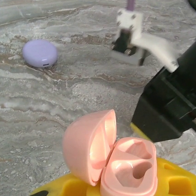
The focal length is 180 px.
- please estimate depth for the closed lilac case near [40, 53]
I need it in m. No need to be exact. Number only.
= 0.27
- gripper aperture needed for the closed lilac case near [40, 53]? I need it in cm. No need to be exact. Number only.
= 5
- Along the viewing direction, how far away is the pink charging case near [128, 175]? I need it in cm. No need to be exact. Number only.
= 7
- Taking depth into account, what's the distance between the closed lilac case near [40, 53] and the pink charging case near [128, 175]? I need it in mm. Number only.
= 254
